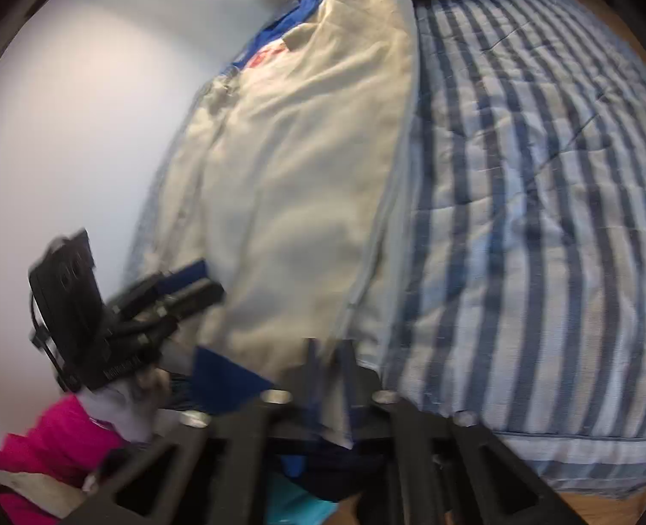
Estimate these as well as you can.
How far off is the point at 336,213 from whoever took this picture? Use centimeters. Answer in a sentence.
The camera sees the point at 336,213 at a depth of 15.7 centimeters.
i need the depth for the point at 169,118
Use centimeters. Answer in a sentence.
In this image, the depth of the point at 169,118 is roughly 60.6 centimeters.
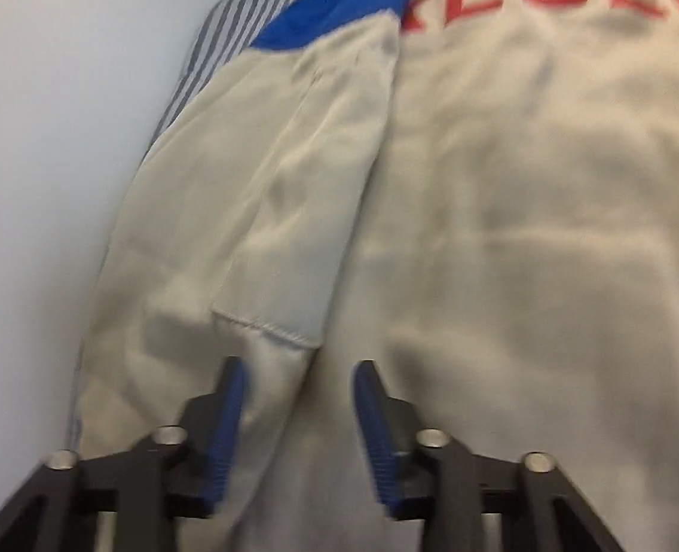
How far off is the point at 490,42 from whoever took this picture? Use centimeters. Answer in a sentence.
The camera sees the point at 490,42 at a depth of 16.1 centimeters.
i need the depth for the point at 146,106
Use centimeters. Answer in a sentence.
In this image, the depth of the point at 146,106 is roughly 34.6 centimeters.
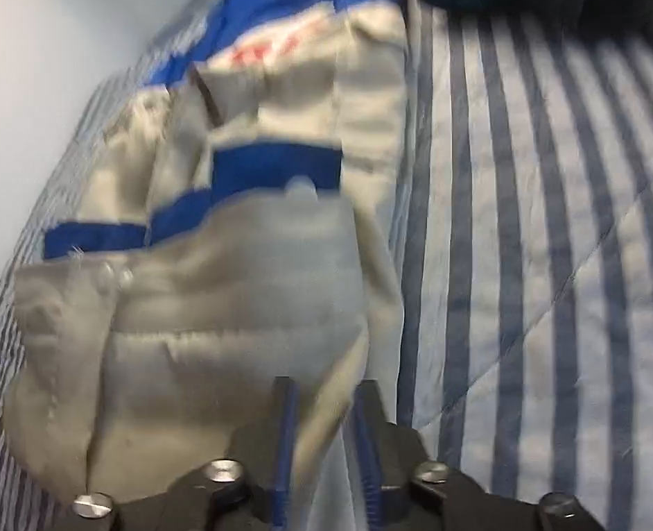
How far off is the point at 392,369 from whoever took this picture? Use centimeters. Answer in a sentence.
The camera sees the point at 392,369 at a depth of 14.4 centimeters.
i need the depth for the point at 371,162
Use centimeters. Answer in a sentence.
In this image, the depth of the point at 371,162 is roughly 20.3 centimeters.
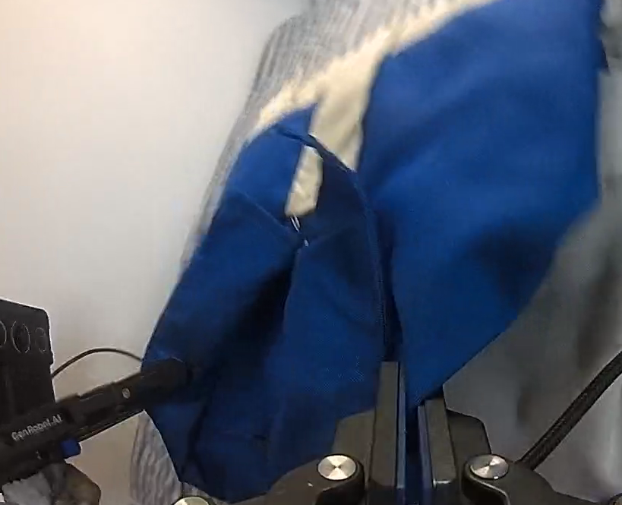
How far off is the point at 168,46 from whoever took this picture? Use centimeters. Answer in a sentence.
The camera sees the point at 168,46 at a depth of 57.6 centimeters.
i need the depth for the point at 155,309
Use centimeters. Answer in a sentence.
In this image, the depth of the point at 155,309 is roughly 55.9 centimeters.
